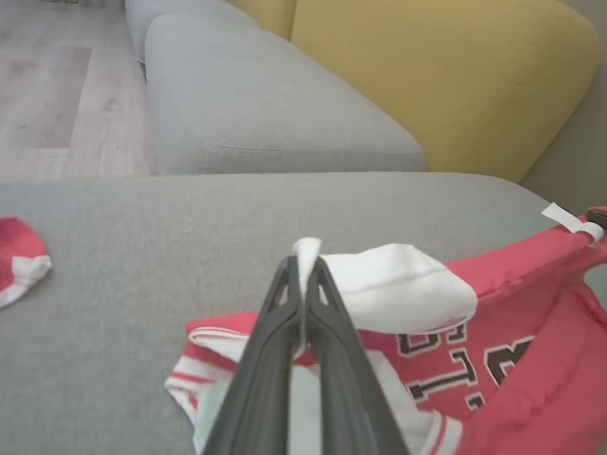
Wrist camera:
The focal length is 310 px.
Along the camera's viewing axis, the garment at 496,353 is 0.238 m out.
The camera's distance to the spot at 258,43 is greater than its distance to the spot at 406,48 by 0.187 m.
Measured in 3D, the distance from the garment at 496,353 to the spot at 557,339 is 0.070 m.
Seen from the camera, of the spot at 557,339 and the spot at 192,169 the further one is the spot at 192,169.
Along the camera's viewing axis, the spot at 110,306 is 0.198 m out.
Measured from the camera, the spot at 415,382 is 0.200 m away.
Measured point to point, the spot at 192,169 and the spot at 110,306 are 0.362 m apart.
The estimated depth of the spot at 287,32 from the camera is 1.468 m.
